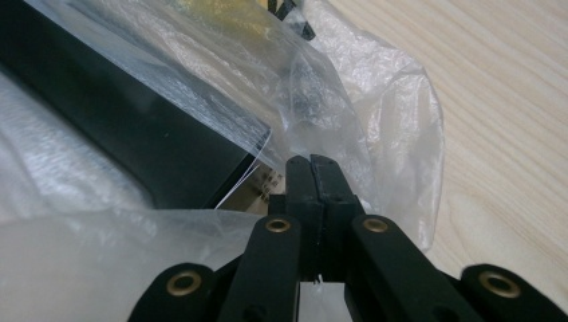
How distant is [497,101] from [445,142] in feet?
0.148

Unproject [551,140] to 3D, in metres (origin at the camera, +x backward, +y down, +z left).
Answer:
(-0.167, -0.012, -0.155)

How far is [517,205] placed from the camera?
0.511 feet

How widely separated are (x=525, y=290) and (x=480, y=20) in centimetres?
19.5

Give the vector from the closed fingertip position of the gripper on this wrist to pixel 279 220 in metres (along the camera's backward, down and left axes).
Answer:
(0.038, 0.009, 0.010)

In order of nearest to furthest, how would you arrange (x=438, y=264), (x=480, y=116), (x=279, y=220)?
(x=279, y=220) < (x=438, y=264) < (x=480, y=116)

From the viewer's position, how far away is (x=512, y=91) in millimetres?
175

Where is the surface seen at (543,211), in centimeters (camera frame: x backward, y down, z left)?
(-15.5, 2.7, -14.0)

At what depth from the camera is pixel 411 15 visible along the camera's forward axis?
18.7cm

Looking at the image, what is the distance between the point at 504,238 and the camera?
0.494 feet

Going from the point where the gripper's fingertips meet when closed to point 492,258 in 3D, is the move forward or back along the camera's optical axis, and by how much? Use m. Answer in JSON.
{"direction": "forward", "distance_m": 0.035}

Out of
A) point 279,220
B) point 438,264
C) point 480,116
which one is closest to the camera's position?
point 279,220

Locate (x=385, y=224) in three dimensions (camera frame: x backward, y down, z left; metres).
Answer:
(-0.072, 0.016, -0.025)

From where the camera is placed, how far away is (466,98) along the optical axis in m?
0.172

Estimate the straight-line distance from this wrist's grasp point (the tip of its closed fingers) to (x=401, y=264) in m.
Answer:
0.058

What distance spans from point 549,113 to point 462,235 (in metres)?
0.096

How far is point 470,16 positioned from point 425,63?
2.01 inches

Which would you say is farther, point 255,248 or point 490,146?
point 490,146

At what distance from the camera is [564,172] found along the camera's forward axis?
0.162 metres

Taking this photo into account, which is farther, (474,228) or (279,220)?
(474,228)

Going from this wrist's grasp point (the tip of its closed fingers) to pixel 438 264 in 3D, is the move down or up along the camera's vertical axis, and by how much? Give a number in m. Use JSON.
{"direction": "down", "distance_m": 0.046}

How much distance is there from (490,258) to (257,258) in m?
0.144

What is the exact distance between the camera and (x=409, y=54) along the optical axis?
17.8 cm

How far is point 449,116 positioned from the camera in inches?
6.64

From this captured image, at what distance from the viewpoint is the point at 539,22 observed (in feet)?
0.623

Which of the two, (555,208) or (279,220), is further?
(555,208)

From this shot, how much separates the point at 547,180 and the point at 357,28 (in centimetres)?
13.8
